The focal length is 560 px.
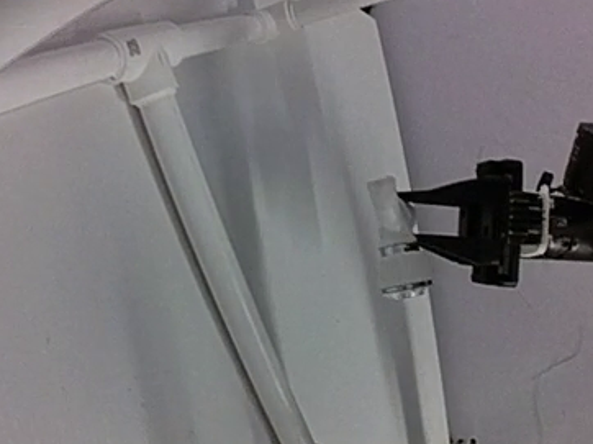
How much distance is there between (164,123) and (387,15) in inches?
25.10

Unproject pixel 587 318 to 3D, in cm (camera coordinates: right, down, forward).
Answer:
(43.3, 14.1, 74.6)

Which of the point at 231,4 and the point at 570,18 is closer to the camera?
the point at 231,4

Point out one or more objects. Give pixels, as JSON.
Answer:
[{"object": "white faucet", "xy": [389, 212]}]

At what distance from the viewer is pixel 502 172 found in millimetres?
423

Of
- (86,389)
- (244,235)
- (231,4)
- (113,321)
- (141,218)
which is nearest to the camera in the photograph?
(86,389)

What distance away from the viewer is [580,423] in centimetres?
74.9

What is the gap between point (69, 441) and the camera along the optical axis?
0.268 meters

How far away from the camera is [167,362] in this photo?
0.346 m

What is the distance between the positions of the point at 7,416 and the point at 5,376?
0.021m

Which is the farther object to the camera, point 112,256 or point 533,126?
point 533,126

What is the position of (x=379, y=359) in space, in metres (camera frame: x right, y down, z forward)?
(0.095, 0.159, 0.627)

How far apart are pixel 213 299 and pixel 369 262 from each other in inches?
11.67

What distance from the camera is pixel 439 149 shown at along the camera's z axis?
0.846 m

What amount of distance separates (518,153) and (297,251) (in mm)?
452

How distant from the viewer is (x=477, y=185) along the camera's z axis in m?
0.423

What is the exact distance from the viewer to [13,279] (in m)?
0.261

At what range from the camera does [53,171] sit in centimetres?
29.5
